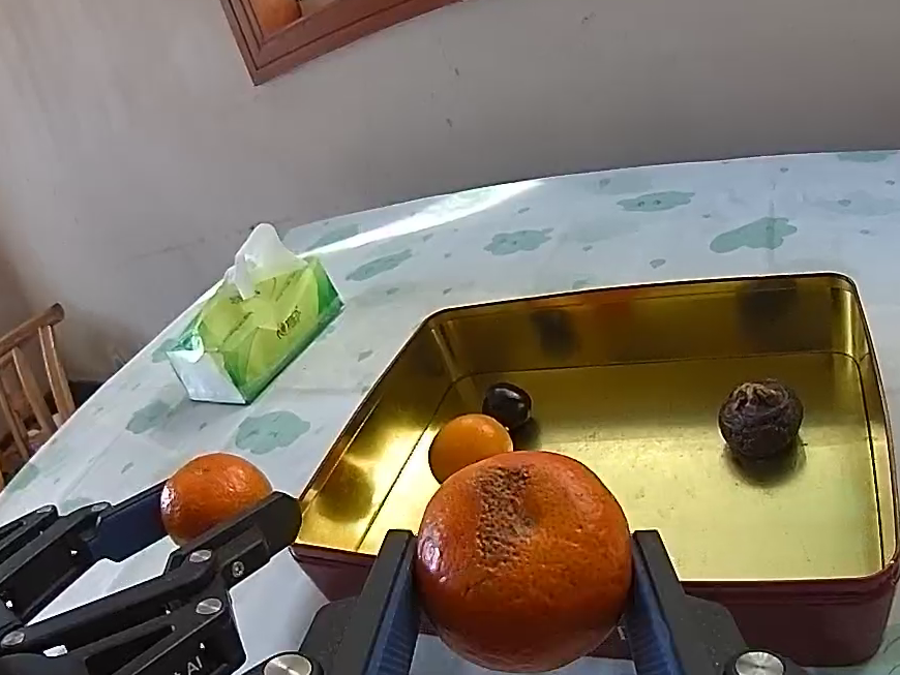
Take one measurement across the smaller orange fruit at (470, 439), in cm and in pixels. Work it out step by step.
Physical size ≈ 3.9 cm
Opposite edges: (428, 459), (502, 425)
Size in the image = √((502 − 428)² + (459 − 425)²) = 81 px
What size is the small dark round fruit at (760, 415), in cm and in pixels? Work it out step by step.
Physical size ≈ 3.4 cm
Opposite edges: (760, 380), (760, 459)
Size in the image = 459 − 380 = 79 px
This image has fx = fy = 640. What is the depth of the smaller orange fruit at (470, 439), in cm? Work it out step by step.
Depth = focal length × physical size ÷ size in the image = 640 × 3.9 ÷ 81 = 30.8 cm
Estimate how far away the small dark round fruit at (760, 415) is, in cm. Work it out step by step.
Depth = focal length × physical size ÷ size in the image = 640 × 3.4 ÷ 79 = 27.5 cm
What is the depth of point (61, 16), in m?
0.956
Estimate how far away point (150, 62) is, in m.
0.943
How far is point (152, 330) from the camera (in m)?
1.577
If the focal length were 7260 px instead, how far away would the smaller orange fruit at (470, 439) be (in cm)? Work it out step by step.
Depth = focal length × physical size ÷ size in the image = 7260 × 3.9 ÷ 81 = 349.6 cm
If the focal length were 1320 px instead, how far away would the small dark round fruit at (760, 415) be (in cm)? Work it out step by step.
Depth = focal length × physical size ÷ size in the image = 1320 × 3.4 ÷ 79 = 56.8 cm
